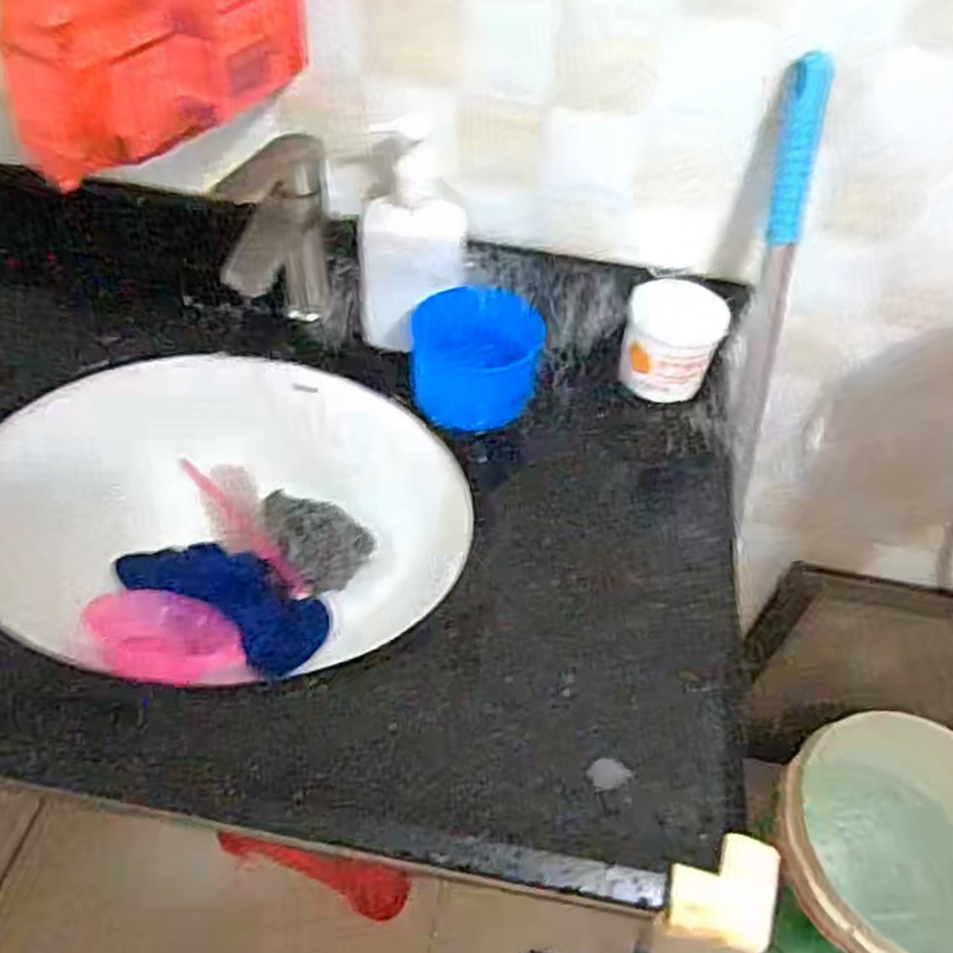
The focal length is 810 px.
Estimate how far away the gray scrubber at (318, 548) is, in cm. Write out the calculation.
Edge pixels: (271, 492), (345, 587)
Actual span: about 11.2 cm
Span in pixels = sqrt((345 - 271)^2 + (587 - 492)^2) = 120 px
Distance from the camera = focal length * actual span / span in pixels = 810 * 11.2 / 120 = 75.6 cm
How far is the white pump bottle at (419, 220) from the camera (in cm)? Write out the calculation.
Edge pixels: (406, 116), (406, 353)
Actual span: about 19.6 cm
Span in pixels = 353 - 116 = 237 px
Distance from the camera = focal length * actual span / span in pixels = 810 * 19.6 / 237 = 67.0 cm
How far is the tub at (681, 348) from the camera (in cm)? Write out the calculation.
Edge pixels: (673, 278), (673, 403)
Actual span: about 10.8 cm
Span in pixels = 403 - 278 = 125 px
Distance from the camera = focal length * actual span / span in pixels = 810 * 10.8 / 125 = 70.0 cm
